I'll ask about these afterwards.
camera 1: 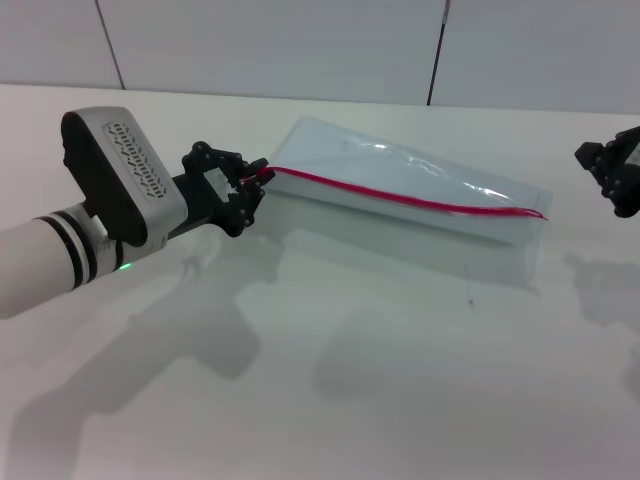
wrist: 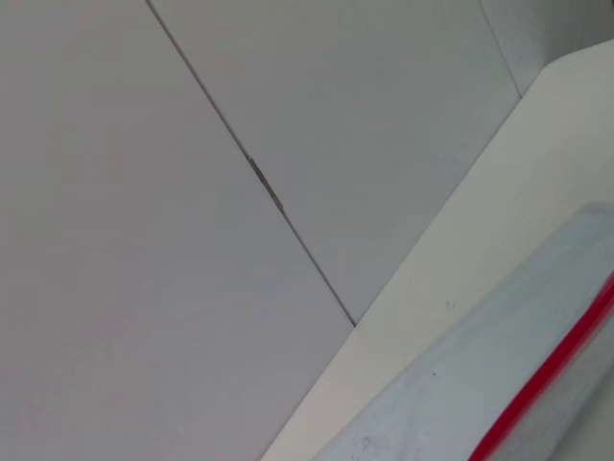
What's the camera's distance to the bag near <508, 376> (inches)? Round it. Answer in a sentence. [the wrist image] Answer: I'd estimate 13 inches.
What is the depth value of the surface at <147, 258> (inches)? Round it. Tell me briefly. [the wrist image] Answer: About 14 inches.
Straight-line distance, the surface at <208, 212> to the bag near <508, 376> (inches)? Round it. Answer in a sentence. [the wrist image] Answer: My estimate is 8 inches.
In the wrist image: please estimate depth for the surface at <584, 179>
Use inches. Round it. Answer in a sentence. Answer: I'd estimate 19 inches.
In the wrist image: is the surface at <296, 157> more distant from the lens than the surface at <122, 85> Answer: Yes.
